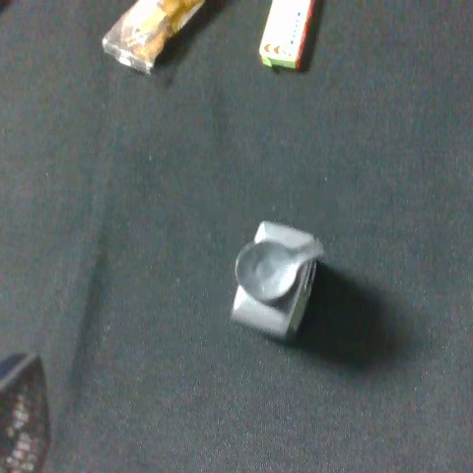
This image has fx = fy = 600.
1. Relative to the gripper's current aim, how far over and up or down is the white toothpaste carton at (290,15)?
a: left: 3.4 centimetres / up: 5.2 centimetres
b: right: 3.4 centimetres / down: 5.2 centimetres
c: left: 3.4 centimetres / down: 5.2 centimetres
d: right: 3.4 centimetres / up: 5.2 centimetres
d: right: 3.4 centimetres / up: 5.2 centimetres
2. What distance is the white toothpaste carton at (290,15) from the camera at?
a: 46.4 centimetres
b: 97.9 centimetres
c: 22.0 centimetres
a: 46.4 centimetres
